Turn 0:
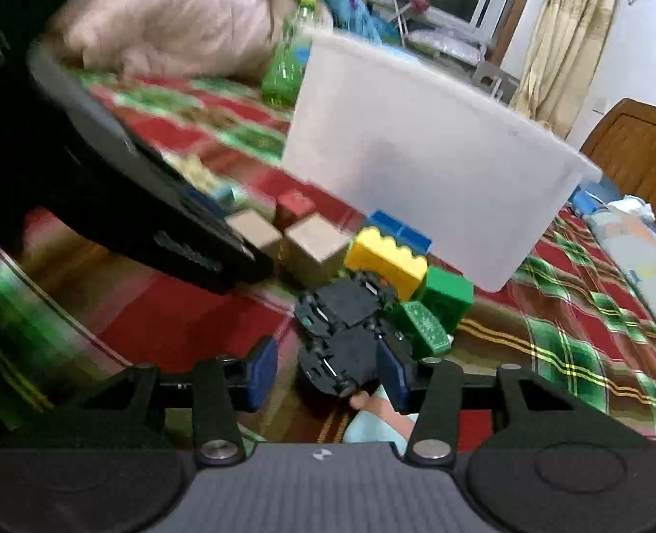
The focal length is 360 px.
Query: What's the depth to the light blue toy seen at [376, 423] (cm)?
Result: ~15.2 cm
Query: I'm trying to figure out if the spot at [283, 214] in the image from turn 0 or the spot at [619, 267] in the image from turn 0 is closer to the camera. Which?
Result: The spot at [283, 214] in the image from turn 0
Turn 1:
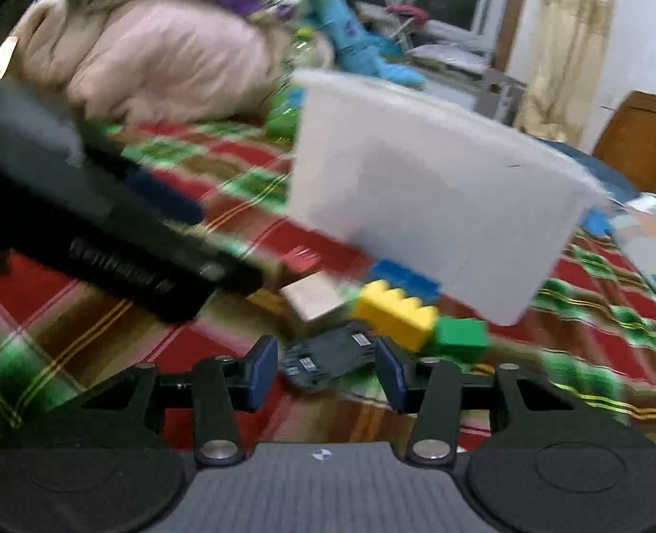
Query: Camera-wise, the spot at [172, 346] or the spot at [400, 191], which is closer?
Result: The spot at [172, 346]
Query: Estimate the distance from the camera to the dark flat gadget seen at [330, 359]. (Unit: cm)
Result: ~19.7 cm
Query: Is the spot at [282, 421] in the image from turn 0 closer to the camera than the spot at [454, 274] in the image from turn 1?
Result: Yes
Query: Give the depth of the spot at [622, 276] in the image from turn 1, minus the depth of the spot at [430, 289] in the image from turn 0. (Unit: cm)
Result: 25.2 cm
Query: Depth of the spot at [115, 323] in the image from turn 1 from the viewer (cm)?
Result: ~19.2 cm
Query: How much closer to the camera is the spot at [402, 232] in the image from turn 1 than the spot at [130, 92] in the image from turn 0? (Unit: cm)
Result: 10.3 cm
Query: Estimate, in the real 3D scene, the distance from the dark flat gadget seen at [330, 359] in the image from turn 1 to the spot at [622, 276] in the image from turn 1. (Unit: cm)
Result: ~55.4 cm
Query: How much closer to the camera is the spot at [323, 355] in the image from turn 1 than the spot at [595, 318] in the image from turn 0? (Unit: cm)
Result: 12.4 cm
